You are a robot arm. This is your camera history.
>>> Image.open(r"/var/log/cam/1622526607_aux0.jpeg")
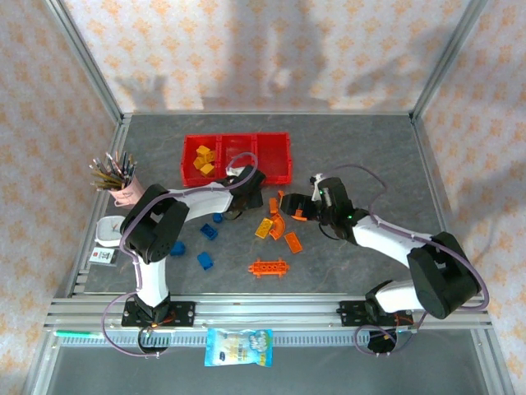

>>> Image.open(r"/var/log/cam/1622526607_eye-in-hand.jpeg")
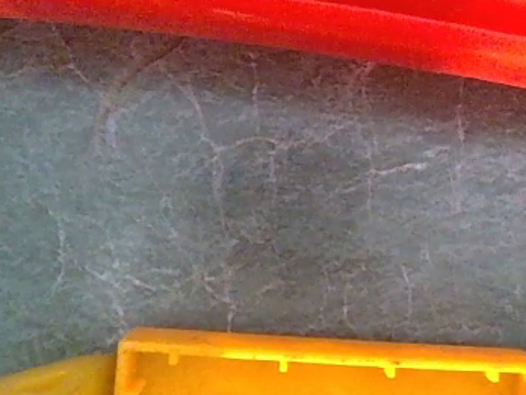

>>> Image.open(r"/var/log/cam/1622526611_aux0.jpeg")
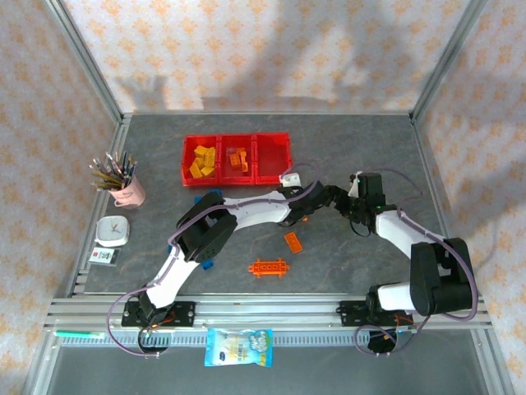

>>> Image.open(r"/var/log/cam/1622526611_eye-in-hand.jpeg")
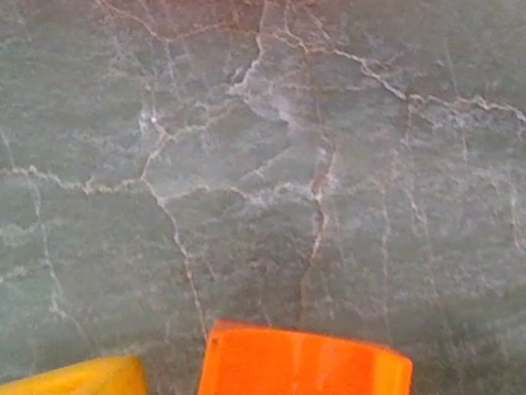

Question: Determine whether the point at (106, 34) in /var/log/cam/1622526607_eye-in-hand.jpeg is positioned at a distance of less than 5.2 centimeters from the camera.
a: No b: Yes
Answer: a

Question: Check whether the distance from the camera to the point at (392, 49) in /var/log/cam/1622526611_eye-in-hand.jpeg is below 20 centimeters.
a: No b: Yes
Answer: b

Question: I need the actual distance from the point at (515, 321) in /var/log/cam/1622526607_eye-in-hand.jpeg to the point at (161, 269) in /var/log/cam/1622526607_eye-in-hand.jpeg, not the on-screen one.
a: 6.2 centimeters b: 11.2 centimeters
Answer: a

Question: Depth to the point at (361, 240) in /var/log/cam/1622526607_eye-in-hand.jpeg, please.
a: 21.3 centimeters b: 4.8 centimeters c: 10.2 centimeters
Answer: c

